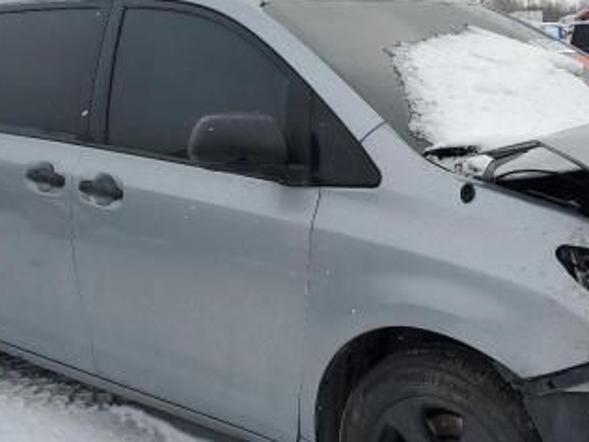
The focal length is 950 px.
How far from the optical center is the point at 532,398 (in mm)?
2445

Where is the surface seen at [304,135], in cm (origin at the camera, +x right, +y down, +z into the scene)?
(3, -27, 301)

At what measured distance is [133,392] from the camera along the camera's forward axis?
12.0 feet

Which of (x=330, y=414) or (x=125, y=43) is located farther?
(x=125, y=43)

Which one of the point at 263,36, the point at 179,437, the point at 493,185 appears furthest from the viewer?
the point at 179,437

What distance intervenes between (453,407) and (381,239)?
0.53 m

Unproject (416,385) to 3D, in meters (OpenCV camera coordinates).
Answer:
(0.35, 0.47, 2.68)

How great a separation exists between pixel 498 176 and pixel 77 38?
198 centimetres

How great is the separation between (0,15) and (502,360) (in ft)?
9.57

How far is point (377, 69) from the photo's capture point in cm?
312

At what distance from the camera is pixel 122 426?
409 cm

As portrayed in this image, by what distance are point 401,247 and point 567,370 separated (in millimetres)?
602

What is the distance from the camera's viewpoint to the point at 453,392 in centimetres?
260

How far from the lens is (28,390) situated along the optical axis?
4.56 m

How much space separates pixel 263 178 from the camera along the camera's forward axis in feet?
10.1

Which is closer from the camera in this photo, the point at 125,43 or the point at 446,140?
the point at 446,140

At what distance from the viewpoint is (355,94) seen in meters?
2.96

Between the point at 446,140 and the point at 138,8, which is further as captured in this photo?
the point at 138,8

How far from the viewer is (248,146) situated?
2893mm

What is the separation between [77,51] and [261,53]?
1.00 meters

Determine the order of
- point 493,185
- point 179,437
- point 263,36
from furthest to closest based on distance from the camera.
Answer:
point 179,437 > point 263,36 > point 493,185

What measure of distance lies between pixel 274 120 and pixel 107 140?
0.88m

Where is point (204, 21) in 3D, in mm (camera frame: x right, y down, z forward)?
(-314, -699, 3388)
